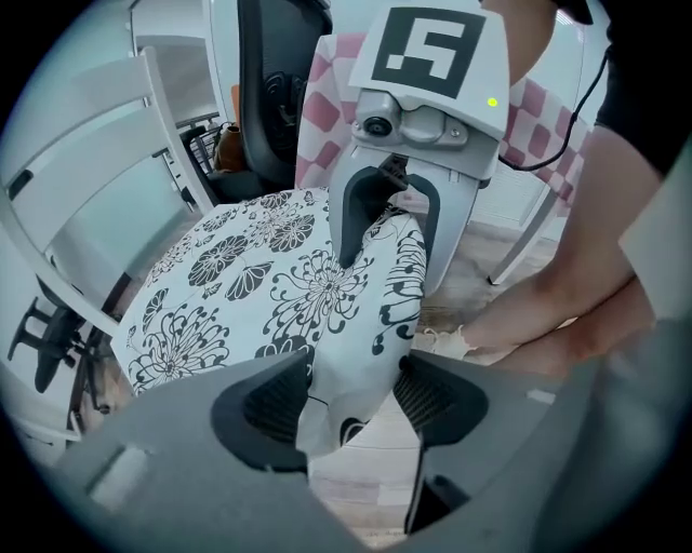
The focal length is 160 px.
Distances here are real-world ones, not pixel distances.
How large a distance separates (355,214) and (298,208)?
174 millimetres

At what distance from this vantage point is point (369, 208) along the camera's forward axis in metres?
0.16

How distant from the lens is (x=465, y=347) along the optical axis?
0.40 m

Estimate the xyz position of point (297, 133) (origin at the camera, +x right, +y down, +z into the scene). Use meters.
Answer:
(-0.151, -0.420, 0.390)

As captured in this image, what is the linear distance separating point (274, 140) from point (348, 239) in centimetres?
48.7

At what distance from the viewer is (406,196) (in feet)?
3.25

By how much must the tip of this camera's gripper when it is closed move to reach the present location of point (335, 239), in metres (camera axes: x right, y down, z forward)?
(-0.020, -0.085, 0.043)

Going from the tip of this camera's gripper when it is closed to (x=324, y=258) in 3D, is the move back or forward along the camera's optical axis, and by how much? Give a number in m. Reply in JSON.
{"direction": "forward", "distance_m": 0.089}

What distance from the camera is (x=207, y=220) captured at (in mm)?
278

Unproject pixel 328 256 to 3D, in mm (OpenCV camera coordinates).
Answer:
(-25, -20, 201)

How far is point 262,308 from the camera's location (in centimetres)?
15.9

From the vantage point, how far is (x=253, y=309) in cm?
15.9

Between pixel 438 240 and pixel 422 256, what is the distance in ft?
0.05

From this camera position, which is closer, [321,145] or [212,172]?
[321,145]

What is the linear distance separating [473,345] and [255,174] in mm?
799

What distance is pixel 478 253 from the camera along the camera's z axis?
793 mm

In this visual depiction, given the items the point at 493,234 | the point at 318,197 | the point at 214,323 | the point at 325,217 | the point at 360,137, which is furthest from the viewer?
the point at 493,234

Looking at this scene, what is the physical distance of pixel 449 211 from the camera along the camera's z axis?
9.3cm

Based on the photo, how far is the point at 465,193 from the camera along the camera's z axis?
8.5 cm

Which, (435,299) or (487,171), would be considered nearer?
(487,171)

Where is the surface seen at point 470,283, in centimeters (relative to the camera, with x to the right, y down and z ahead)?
(58.8, 5.5, 67.1)

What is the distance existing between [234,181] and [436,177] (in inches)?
23.32

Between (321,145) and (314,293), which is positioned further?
(321,145)

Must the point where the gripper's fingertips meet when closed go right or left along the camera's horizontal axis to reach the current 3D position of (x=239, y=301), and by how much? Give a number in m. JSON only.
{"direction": "left", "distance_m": 0.132}

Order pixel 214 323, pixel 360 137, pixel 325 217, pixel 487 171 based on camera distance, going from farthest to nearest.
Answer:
pixel 325 217 > pixel 214 323 > pixel 360 137 > pixel 487 171

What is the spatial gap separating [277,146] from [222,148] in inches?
7.32

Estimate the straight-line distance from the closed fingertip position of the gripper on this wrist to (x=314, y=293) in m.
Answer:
0.08
